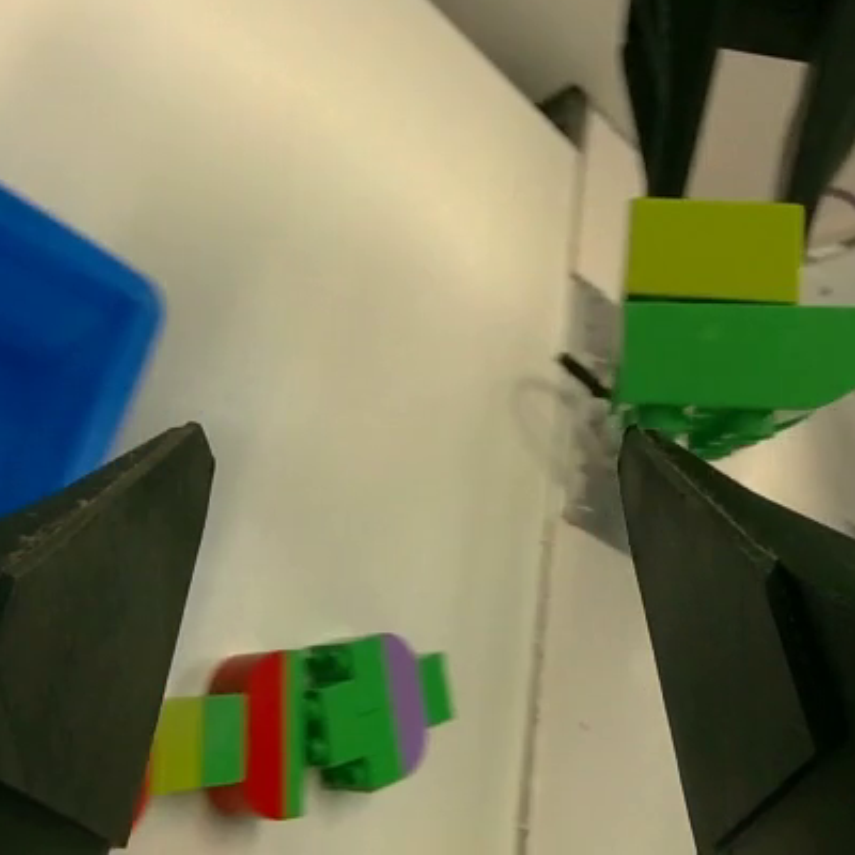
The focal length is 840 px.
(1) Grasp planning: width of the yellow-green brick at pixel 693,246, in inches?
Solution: Close to 0.7 inches.
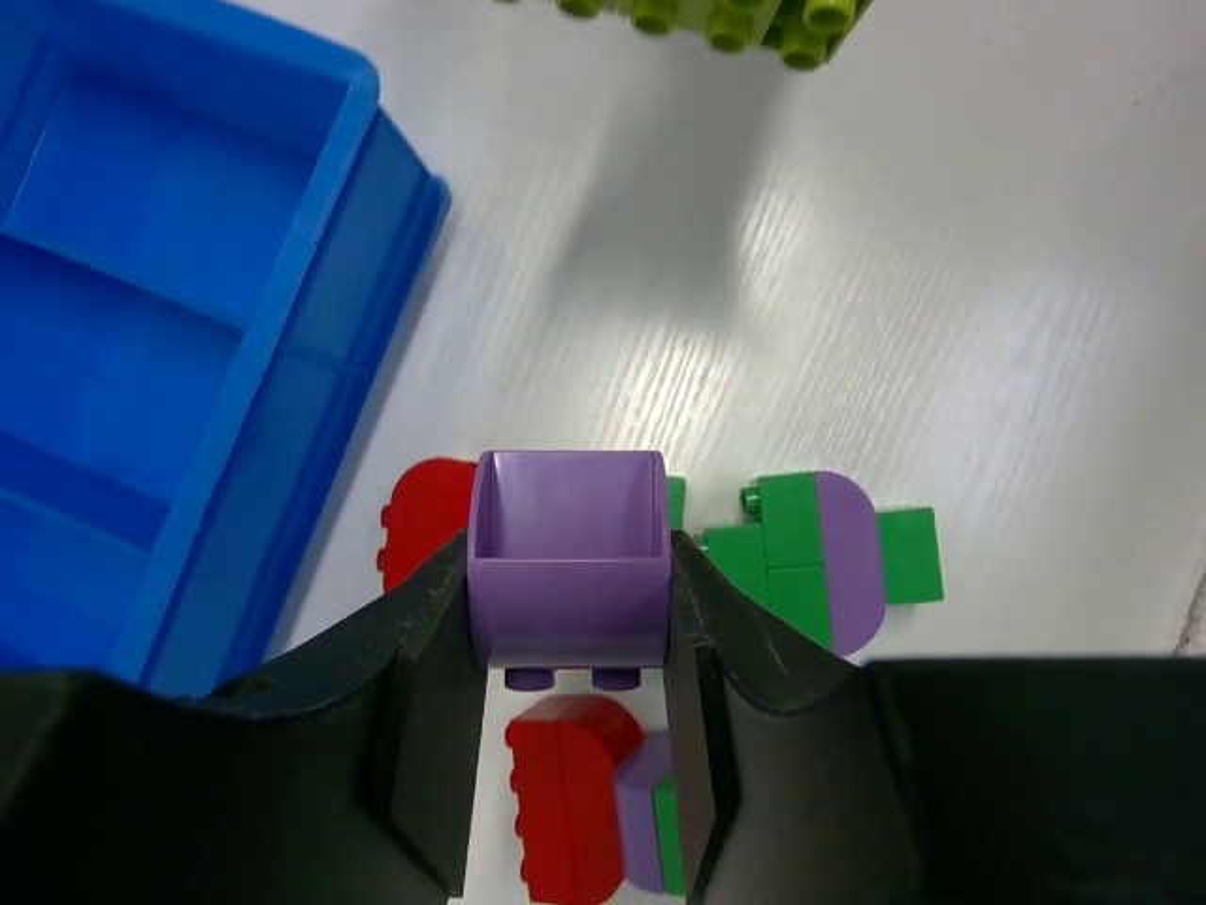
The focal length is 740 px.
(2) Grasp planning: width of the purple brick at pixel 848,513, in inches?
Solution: Close to 0.7 inches.
